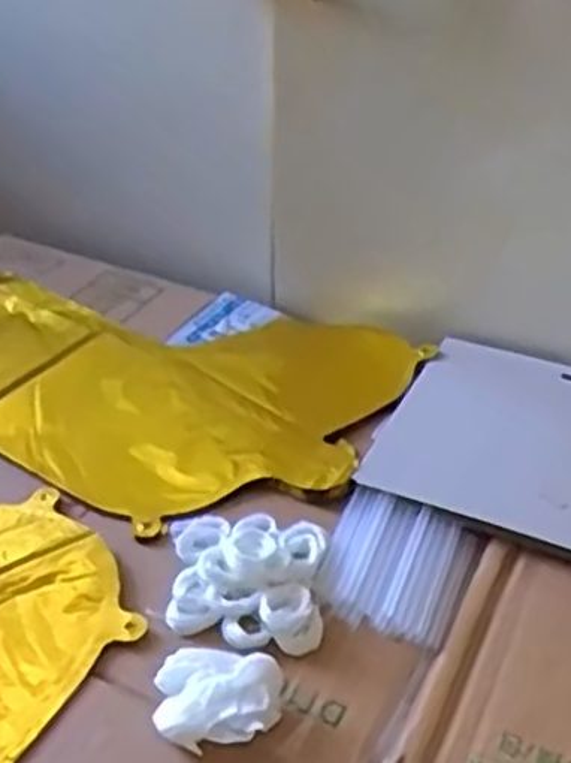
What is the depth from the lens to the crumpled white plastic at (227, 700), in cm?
41.5
